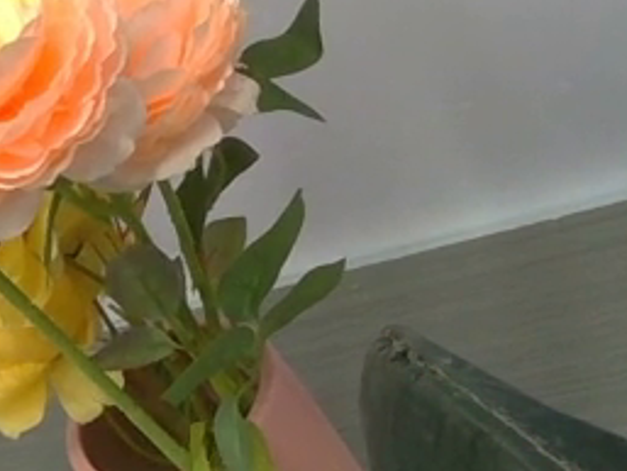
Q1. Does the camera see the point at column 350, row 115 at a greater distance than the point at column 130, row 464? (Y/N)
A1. Y.

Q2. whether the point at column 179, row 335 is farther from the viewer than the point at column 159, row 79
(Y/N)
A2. Y.

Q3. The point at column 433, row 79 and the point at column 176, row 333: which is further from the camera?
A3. point at column 433, row 79

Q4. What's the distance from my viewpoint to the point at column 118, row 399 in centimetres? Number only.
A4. 35.8

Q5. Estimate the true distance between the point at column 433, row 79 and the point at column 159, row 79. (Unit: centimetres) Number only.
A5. 54.3

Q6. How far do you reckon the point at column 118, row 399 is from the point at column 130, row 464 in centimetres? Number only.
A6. 4.4

